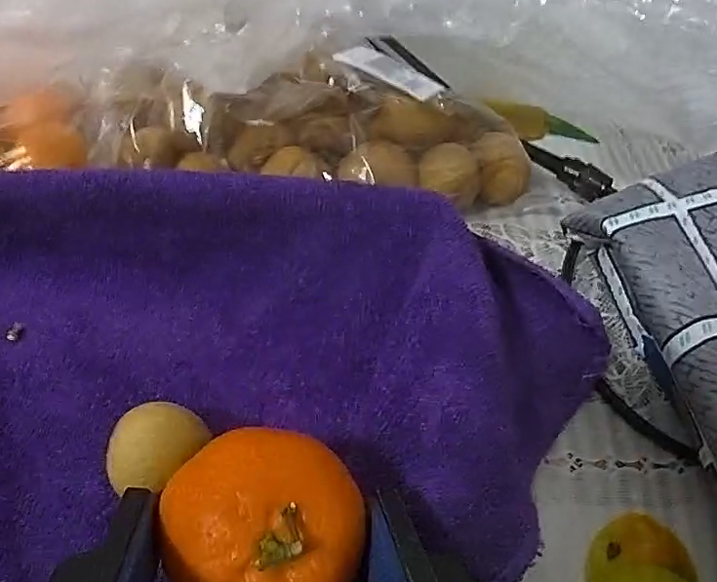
### Depth estimate for point column 162, row 323, please. (Unit: mm) A rough figure will do.
~164 mm.

### Depth estimate for point column 573, row 215, please. (Unit: mm) A rough figure will do.
~195 mm.

### Depth estimate for point column 561, row 366, please. (Unit: mm) A rough figure will do.
~169 mm.

### Depth estimate for point column 605, row 154, please. (Unit: mm) A rough figure will do.
~239 mm.

### Depth estimate for point column 370, row 519, please. (Unit: mm) A rough figure will do.
~107 mm.

### Depth estimate for point column 338, row 380, please. (Unit: mm) A rough figure will do.
~155 mm.

### Work out how far point column 162, row 323 is from point column 561, row 366. (Unit: mm) A rough figure will do.
~116 mm.

### Point column 569, row 333 closer than 290 mm to the lens? True or false?
True.

